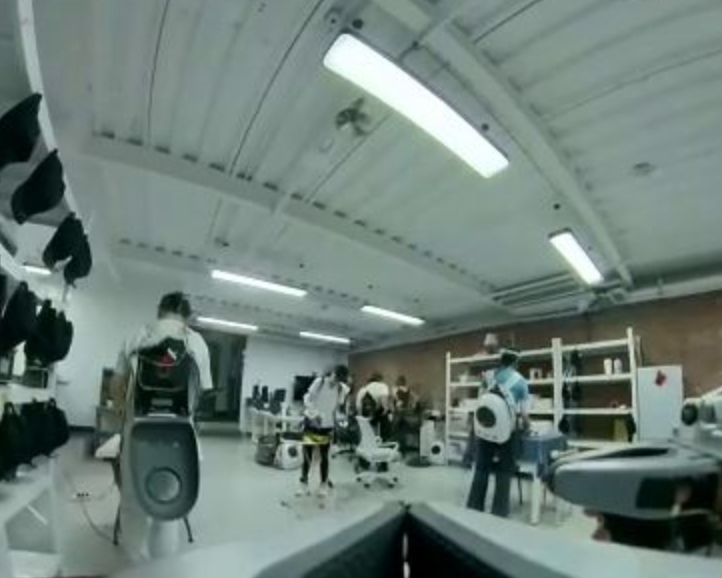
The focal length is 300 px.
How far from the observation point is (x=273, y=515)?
2269 millimetres

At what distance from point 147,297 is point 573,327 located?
653.2 cm

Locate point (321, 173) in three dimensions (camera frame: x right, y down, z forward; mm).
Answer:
(-348, -988, 2592)

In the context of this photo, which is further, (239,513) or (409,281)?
(409,281)

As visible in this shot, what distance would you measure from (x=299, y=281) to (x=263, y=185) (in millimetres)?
2209

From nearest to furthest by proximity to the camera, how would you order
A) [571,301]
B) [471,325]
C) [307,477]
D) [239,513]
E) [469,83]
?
[469,83]
[239,513]
[307,477]
[571,301]
[471,325]

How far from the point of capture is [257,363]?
17.452ft

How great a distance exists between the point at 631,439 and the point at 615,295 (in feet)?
6.35

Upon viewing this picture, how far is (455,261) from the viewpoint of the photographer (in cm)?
382.3

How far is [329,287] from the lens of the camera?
4936 millimetres

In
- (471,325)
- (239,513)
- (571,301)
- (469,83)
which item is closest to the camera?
(469,83)

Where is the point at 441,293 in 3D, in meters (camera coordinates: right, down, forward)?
(1.272, 0.043, 4.737)

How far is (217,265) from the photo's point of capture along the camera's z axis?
14.119ft

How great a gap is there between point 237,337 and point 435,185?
183.73 inches

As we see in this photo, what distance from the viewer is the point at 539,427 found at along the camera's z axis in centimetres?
324.4

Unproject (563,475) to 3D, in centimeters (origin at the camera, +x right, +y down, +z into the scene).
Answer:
(11.6, 10.5, 12.7)

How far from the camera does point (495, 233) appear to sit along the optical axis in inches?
123.13

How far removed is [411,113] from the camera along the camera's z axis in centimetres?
151.3

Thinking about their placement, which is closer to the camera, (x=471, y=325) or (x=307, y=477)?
(x=307, y=477)

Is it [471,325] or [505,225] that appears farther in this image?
[471,325]

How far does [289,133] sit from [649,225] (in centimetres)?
344.3

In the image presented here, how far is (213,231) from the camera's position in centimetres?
349.5

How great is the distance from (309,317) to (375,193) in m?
3.15
